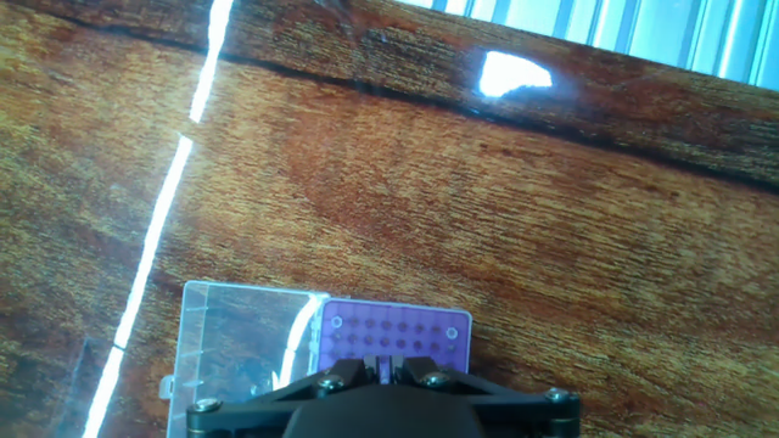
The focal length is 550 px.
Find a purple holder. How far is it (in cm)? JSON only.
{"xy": [369, 327], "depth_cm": 29.6}
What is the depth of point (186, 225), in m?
0.356
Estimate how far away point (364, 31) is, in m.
0.361
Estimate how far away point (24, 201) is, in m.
0.365
